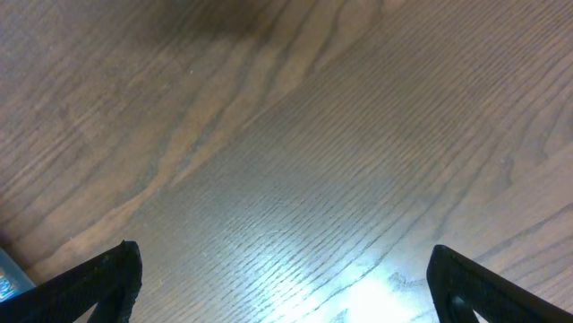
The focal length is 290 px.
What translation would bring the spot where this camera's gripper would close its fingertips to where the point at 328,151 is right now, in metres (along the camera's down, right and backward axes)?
(-0.042, 0.037, -0.147)

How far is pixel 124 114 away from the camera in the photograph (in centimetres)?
23.4

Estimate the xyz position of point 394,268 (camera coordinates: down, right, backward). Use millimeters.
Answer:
(96, 98, -257)

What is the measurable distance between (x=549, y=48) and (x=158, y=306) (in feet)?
1.299

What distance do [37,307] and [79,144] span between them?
0.219 meters

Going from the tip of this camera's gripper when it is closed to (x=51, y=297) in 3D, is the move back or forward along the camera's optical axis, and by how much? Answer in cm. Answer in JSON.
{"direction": "back", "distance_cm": 3.4}

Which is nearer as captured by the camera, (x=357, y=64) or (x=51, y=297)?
(x=51, y=297)

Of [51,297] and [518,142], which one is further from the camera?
[518,142]

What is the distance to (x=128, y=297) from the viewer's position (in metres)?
0.088

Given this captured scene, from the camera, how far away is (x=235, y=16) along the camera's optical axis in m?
0.226

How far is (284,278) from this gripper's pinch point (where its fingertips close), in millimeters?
175

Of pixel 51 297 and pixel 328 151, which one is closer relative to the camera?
pixel 51 297

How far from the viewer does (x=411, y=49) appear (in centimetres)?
23.3

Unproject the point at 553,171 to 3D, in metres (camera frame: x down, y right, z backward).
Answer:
(0.010, 0.234, -0.249)

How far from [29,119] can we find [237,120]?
168 mm

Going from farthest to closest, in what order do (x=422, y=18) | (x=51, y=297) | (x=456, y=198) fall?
(x=456, y=198) > (x=422, y=18) > (x=51, y=297)

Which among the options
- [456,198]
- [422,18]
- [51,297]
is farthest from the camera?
[456,198]

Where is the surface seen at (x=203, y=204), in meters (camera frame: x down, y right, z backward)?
(0.037, -0.068, -0.245)

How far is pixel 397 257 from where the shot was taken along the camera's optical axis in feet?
0.840

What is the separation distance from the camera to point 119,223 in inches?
9.66

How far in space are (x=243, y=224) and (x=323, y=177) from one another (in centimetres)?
8.0

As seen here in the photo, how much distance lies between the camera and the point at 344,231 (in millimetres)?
252

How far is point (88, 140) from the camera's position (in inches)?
9.28

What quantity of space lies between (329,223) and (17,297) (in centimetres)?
21.4

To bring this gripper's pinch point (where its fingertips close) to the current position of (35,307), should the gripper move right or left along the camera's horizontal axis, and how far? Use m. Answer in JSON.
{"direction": "left", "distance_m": 0.049}

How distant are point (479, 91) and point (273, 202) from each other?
0.638 feet

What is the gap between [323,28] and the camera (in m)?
0.229
